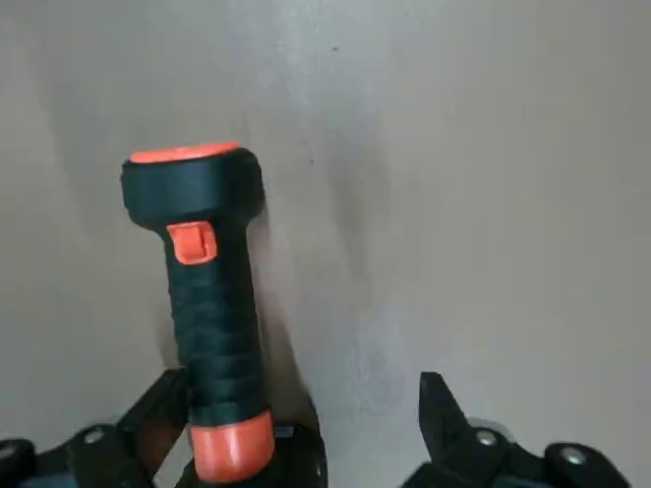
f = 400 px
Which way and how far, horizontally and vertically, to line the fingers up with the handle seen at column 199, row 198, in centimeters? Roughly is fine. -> 4 centimetres left / 7 centimetres up
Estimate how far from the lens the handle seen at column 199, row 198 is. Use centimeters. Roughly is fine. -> ~15 centimetres
